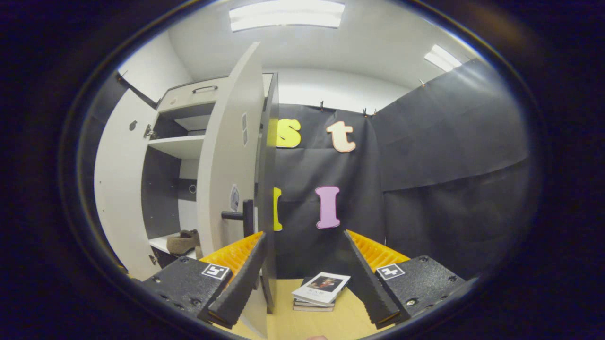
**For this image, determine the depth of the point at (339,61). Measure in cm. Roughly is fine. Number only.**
122

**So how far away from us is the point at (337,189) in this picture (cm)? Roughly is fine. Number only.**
92

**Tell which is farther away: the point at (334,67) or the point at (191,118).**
point at (334,67)

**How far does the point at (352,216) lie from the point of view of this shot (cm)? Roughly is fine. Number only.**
91

